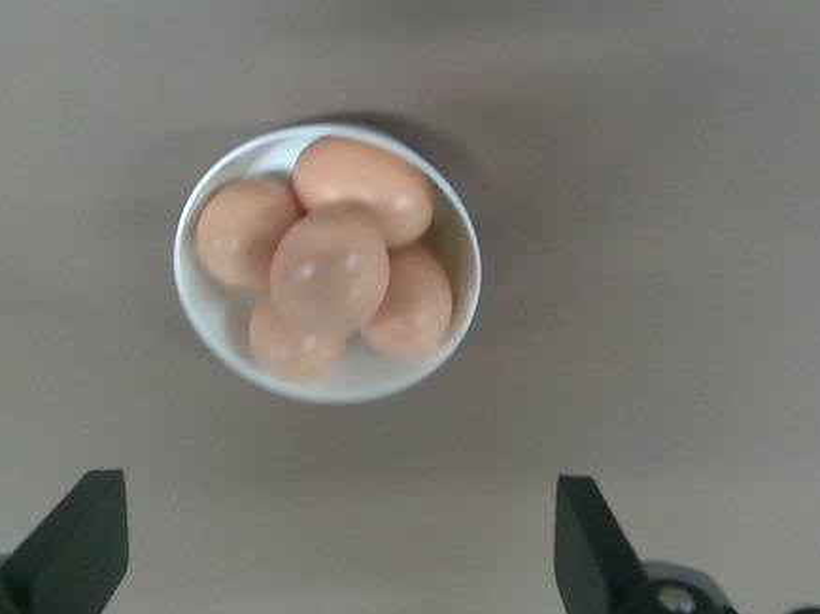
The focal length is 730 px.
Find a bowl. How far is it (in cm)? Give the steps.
Location: (216, 310)
Endpoints: (174, 263), (480, 263)
Size in the image = 480 - 174 = 306 px
Real size: about 12.0 cm
Distance from the camera = focal length * real size / size in the image = 730 * 12.0 / 306 = 28.6 cm
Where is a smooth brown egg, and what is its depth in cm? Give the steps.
Location: (288, 348)
Endpoints: (250, 323), (331, 367)
Size in the image = sqrt((331 - 250)^2 + (367 - 323)^2) = 92 px
Real size: about 3.8 cm
Distance from the camera = focal length * real size / size in the image = 730 * 3.8 / 92 = 30.2 cm
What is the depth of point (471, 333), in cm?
35.0
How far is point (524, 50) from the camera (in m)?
0.293
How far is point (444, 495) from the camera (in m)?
0.393
